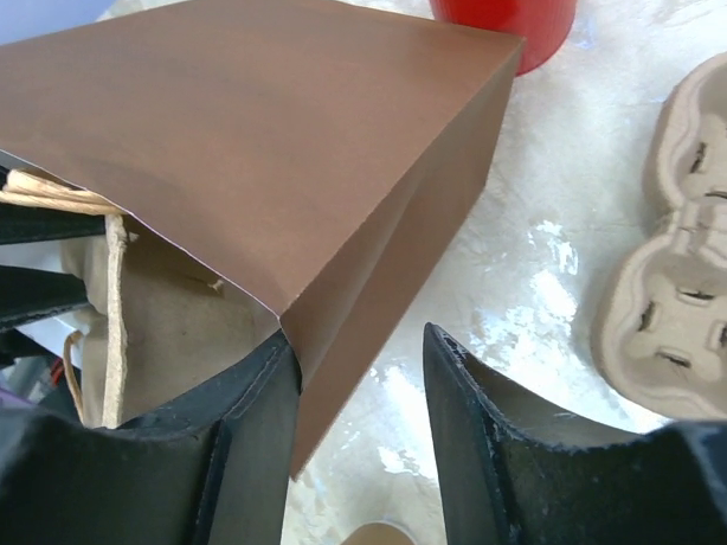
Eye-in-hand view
Prompt: Say the depth of the surface at (631, 308).
Response: 267 mm

Prompt: Distance of the brown paper bag at (251, 141) from the lens?
Response: 165 mm

Prompt: Tell me the distance between the camera and the surface at (670, 281).
Response: 285 mm

Prompt: Any idea how far the brown paper bag at (251, 141) is from the surface at (670, 281)?
Response: 265 mm

Prompt: Is the surface at (104, 111) more distant from the camera than 120 mm? Write 1 for yes and 0 for no.
Response: 1

